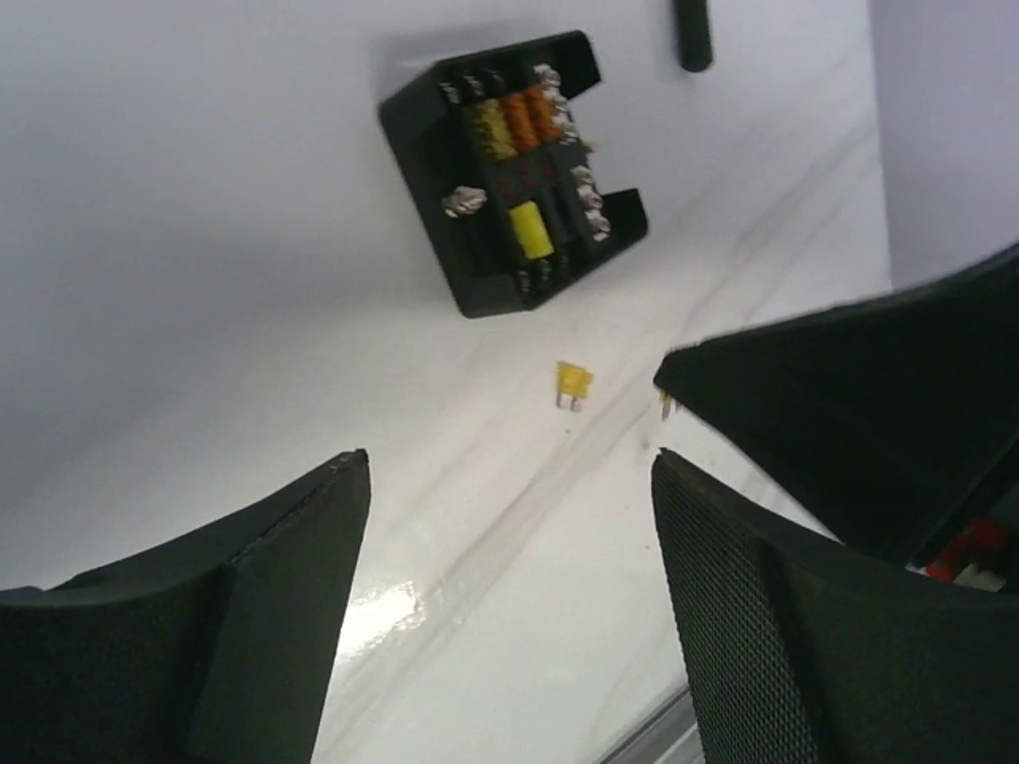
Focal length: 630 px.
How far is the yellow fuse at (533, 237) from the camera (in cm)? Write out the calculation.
Physical span ≈ 1.8 cm
Edges: (521, 206), (541, 256)
Span in pixels = √((541 − 521)² + (256 − 206)²) = 54 px
Depth = focal length × physical span / span in pixels = 630 × 1.8 / 54 = 21.0 cm
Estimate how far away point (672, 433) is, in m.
0.324
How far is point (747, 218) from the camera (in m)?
0.382
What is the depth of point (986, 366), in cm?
12.6
